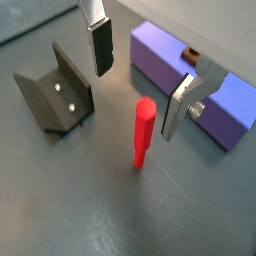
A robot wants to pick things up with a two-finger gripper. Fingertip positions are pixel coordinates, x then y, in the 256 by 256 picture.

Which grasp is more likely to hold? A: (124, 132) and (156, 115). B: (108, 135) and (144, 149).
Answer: A

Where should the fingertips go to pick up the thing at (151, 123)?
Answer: [[125, 124], [161, 133]]

